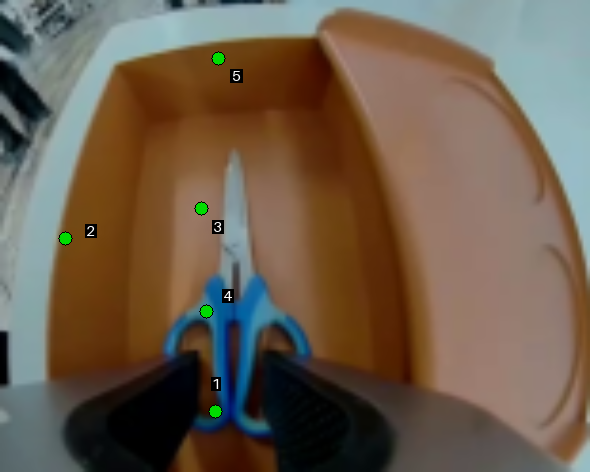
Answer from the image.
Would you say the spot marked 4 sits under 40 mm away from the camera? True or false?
false

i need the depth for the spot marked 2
The camera is 60 mm from the spot marked 2.

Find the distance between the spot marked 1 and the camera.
Roughly 94 mm from the viewpoint.

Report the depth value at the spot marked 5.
About 106 mm from the camera.

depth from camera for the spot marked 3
It's roughly 122 mm from the lens.

